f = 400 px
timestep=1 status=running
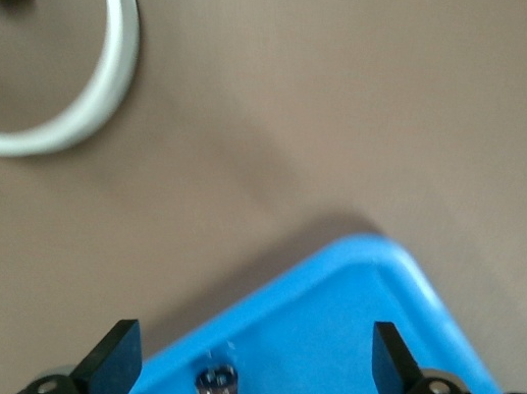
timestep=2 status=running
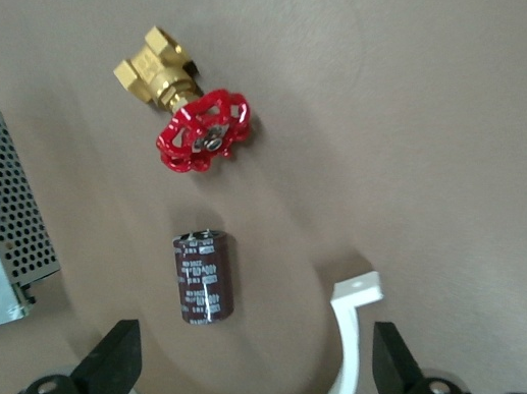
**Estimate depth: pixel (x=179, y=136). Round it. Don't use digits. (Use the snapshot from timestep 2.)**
nineteen centimetres

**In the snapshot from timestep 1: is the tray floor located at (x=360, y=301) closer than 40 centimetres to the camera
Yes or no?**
yes

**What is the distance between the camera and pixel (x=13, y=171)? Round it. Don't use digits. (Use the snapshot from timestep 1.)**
twenty-eight centimetres

